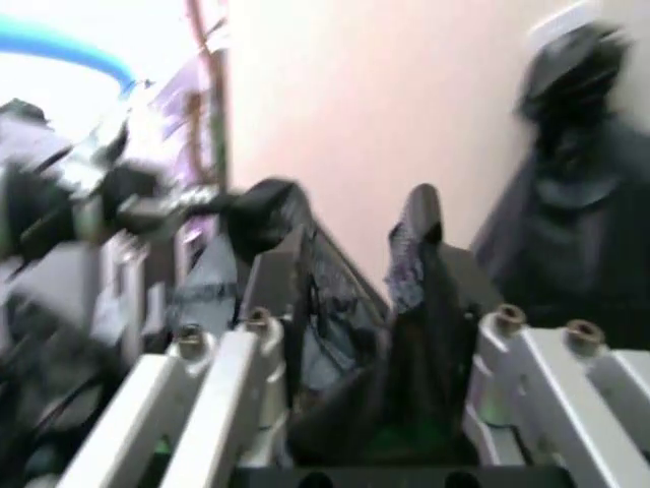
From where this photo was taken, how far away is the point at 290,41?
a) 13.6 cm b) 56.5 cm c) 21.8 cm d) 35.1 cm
b)
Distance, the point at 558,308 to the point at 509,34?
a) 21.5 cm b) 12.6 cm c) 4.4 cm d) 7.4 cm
a)
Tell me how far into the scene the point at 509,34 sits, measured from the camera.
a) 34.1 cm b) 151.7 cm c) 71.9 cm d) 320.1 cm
a)
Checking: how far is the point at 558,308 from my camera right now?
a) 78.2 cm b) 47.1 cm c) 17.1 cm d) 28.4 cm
d)
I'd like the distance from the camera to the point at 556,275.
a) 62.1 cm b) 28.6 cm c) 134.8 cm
b)
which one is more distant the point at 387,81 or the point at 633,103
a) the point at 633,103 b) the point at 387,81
b)
